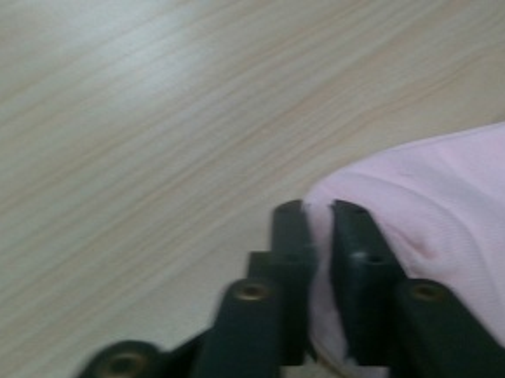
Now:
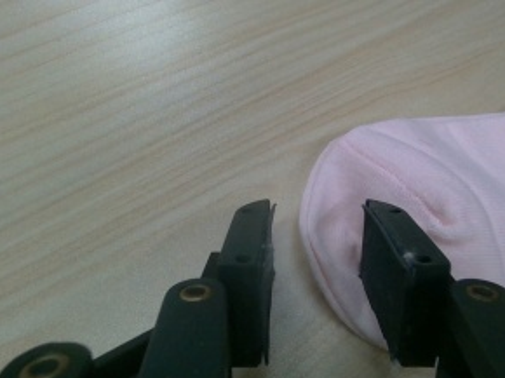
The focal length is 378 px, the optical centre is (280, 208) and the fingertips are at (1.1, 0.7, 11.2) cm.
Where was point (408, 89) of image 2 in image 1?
[396, 110]
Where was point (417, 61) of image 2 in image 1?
[403, 79]
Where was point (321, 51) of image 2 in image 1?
[304, 80]
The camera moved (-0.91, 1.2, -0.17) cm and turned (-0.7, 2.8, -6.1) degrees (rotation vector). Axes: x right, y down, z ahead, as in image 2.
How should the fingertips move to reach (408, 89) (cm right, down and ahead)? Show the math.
In image 1: (396, 110)
Lens distortion: small
Corrected for the turn = (396, 110) rotated by (0.7, -2.8, 6.1) degrees = (386, 118)
Disparity in y = 118 - 89 = 29 px
Pixels from centre = 118 - 208 = -90 px
Depth = (focal length × move down - pixels from centre × move ahead) / disparity = (378 × 1.2 - (-90) × (-0.17)) / 29 = (453.6 - 15.3) / 29 = 438.3 / 29 = 15.1 cm
Right of the camera = (x - centre x) × depth / focal length = (408 - 280) × 15.1 / 378 = 5.1 cm
Down from the camera = (y - centre y) × depth / focal length = (89 - 208) × 15.1 / 378 = -4.8 cm
Offset = (right, down, depth) - fingertips = (5.1, -4.8, 15.1) - (1.1, 0.7, 11.2) = (4.0, -5.5, 3.9) cm
Between the fingers? no
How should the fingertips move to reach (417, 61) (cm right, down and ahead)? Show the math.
In image 1: (403, 79)
Lens distortion: small
Corrected for the turn = (403, 79) rotated by (0.7, -2.8, 6.1) degrees = (396, 89)
Disparity in y = 89 - 61 = 28 px
Pixels from centre = 89 - 208 = -119 px
Depth = (focal length × move down - pixels from centre × move ahead) / disparity = (378 × 1.2 - (-119) × (-0.17)) / 28 = (453.6 - 20.23) / 28 = 433.37 / 28 = 15.5 cm
Right of the camera = (x - centre x) × depth / focal length = (417 - 280) × 15.5 / 378 = 5.6 cm
Down from the camera = (y - centre y) × depth / focal length = (61 - 208) × 15.5 / 378 = -6.0 cm
Offset = (right, down, depth) - fingertips = (5.6, -6.0, 15.5) - (1.1, 0.7, 11.2) = (4.5, -6.7, 4.3) cm
Between the fingers? no
